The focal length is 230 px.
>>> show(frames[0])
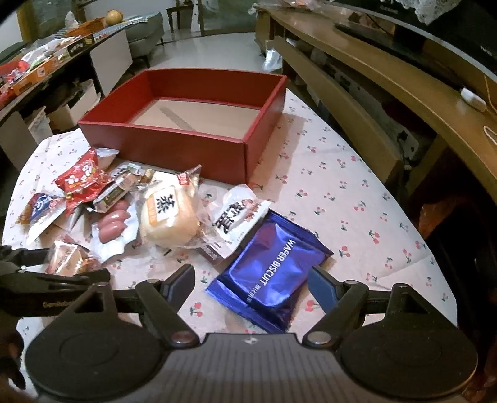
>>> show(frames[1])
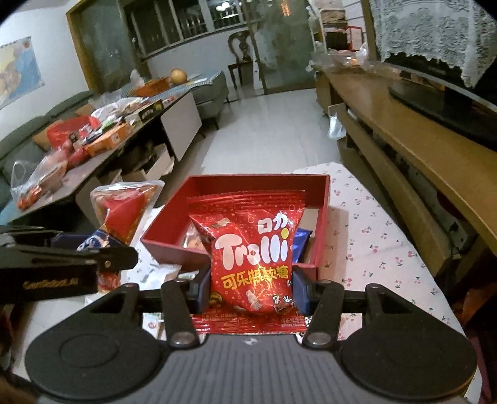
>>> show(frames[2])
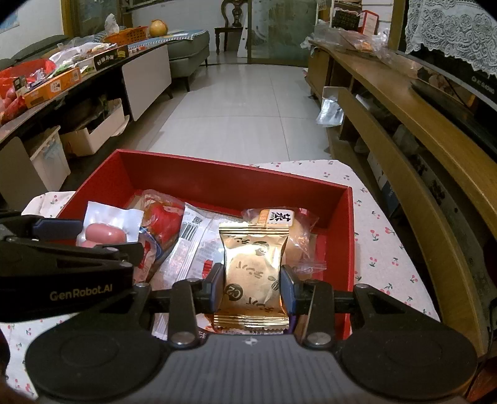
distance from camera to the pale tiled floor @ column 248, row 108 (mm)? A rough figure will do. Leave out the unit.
1183
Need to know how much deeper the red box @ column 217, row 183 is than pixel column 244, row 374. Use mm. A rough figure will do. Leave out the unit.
209
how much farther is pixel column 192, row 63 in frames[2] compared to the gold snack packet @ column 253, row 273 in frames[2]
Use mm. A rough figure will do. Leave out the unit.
1165
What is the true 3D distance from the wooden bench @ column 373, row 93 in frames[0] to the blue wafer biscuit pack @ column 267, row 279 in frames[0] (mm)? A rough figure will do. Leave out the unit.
366
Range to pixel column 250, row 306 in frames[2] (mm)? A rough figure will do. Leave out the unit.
134
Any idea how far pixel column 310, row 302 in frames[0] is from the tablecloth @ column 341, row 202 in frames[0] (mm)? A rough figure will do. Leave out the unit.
130
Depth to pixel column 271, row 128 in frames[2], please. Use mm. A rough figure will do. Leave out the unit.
1025
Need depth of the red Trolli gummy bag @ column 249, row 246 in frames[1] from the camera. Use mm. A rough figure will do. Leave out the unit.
139
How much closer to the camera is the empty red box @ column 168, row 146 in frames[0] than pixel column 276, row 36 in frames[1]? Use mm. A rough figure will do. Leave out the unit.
1803
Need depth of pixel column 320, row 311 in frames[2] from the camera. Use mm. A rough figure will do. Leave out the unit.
71
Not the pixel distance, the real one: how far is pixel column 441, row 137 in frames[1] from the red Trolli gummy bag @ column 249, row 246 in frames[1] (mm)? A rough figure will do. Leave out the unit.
448
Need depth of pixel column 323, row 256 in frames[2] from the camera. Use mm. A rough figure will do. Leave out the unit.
243
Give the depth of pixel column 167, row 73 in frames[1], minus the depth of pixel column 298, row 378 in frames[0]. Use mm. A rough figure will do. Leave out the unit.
3288
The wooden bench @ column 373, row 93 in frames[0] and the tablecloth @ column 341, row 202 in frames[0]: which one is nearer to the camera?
tablecloth
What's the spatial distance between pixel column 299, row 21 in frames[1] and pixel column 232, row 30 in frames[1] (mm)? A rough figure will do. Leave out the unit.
1573
